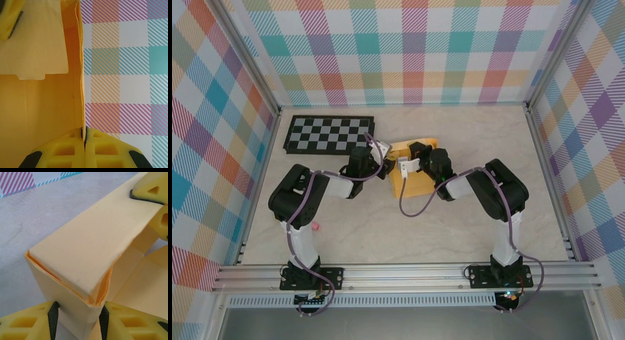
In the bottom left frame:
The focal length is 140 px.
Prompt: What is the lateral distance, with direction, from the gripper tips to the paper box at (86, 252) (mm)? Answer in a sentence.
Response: The lateral move that lines the hand up with the paper box at (86, 252) is 3 mm right.

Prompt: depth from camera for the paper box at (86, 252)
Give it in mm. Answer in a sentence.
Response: Measured from the camera, the paper box at (86, 252) is 62 mm away.

